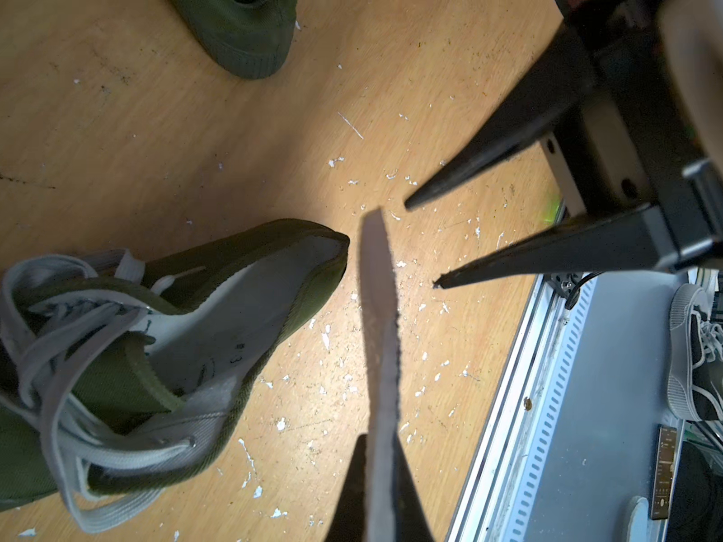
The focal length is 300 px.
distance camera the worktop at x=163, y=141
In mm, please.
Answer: 222 mm.
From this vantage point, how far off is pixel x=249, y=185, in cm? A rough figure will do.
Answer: 25 cm.
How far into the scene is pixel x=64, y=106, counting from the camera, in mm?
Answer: 198 mm.
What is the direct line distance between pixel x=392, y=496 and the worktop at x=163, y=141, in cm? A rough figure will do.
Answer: 25 cm.
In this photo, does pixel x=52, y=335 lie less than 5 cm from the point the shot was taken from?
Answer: No.
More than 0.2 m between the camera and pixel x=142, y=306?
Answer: No.
